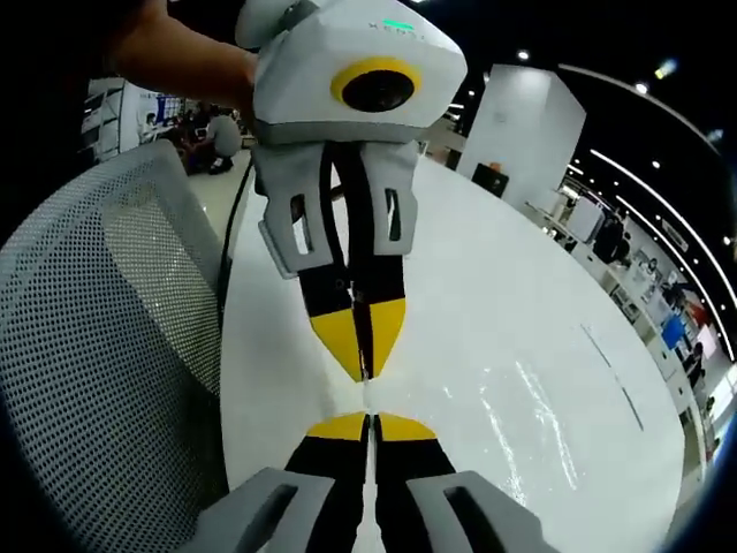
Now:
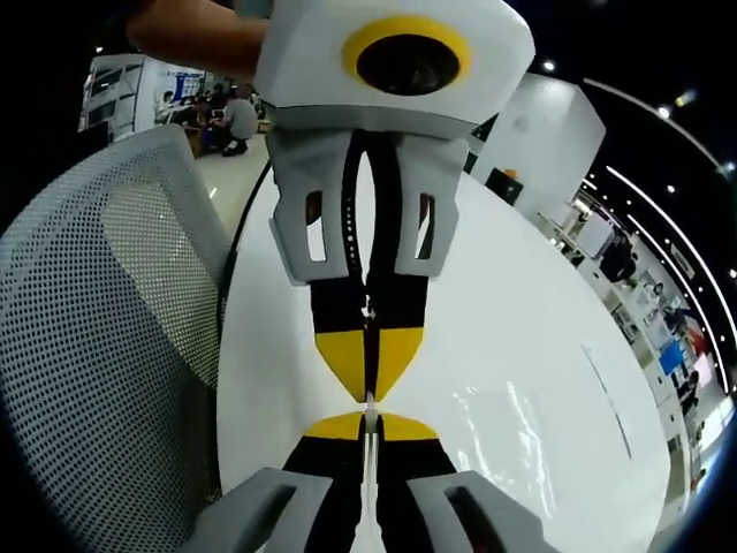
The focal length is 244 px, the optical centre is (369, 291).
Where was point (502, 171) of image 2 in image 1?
[487, 165]
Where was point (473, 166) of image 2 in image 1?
[458, 163]
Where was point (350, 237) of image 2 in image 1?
moved
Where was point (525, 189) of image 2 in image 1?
[511, 180]
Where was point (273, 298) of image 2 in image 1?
[270, 299]
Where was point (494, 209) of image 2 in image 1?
[482, 202]
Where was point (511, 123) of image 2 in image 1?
[492, 117]
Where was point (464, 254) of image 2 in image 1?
[455, 245]
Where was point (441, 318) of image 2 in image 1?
[438, 306]
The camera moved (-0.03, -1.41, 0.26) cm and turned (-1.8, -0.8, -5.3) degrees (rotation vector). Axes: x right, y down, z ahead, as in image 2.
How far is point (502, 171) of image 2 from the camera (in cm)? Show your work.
Same point in image 1: (487, 165)
Lens distortion: too large to triangulate
Depth ≈ 192.7 cm
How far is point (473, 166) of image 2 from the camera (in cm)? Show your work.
Same point in image 1: (458, 163)
Lens distortion: too large to triangulate
Depth ≈ 210.0 cm
